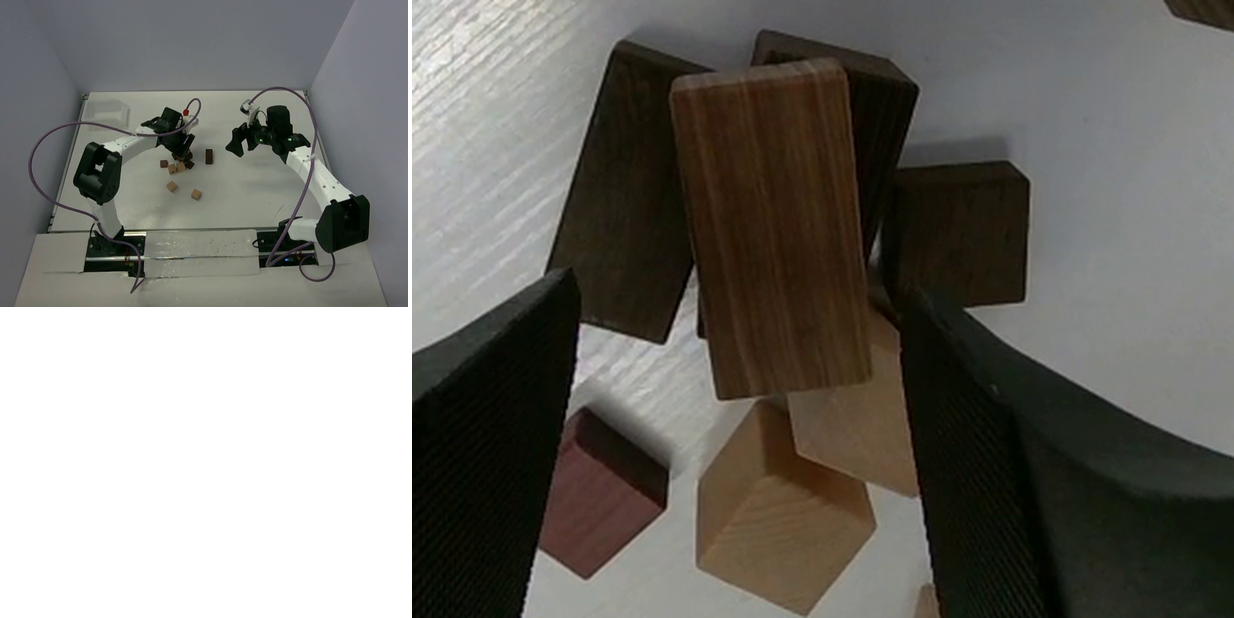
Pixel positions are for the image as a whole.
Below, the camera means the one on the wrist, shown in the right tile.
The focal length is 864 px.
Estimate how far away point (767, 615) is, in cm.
23.3
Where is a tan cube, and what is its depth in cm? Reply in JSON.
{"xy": [784, 513], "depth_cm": 18.8}
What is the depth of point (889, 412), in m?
0.181
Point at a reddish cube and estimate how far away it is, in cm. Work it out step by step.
Location: (602, 489)
Endpoints: (550, 556), (632, 442)
Size in pixels = √((632 - 550)² + (556 - 442)²) = 140 px
Actual size ≈ 3.3 cm
Depth = focal length · actual size / size in pixels = 864 · 3.3 / 140 = 20.4 cm
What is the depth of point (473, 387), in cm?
9.9
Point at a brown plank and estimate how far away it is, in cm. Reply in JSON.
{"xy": [772, 230], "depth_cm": 15.1}
